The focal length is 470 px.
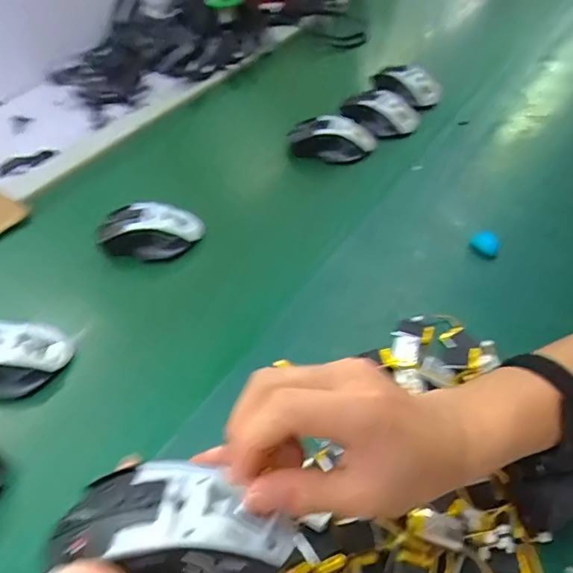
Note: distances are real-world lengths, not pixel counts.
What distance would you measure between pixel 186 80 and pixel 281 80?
0.418 m

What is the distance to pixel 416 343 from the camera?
422mm

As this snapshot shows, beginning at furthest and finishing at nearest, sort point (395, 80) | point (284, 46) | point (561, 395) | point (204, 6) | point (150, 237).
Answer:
1. point (284, 46)
2. point (204, 6)
3. point (395, 80)
4. point (150, 237)
5. point (561, 395)

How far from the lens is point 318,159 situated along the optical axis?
66.2 cm

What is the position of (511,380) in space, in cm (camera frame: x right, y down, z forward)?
(14.3, 6.0, 30.2)

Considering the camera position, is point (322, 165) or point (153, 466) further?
point (322, 165)

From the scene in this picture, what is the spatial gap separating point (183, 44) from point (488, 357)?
0.764 metres

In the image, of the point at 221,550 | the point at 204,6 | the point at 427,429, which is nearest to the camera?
the point at 221,550

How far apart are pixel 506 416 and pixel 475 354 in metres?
0.149

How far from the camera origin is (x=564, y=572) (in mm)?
310

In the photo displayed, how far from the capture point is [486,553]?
30.4 centimetres

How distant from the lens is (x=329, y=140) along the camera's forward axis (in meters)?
0.636

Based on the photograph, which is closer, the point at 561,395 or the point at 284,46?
the point at 561,395

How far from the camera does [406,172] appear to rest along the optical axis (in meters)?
0.623

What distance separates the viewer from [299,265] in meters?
0.622

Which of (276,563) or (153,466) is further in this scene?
(153,466)

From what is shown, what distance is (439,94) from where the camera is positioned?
0.748 meters

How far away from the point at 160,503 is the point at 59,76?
87.9 centimetres

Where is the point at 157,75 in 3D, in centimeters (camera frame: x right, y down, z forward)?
(-22.6, -37.0, 83.4)

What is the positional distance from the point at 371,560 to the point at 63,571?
19.0 cm

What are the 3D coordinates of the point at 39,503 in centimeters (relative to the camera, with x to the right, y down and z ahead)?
(-19.6, 17.2, 37.6)

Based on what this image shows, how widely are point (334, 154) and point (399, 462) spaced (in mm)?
503

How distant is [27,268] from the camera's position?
65.2 cm
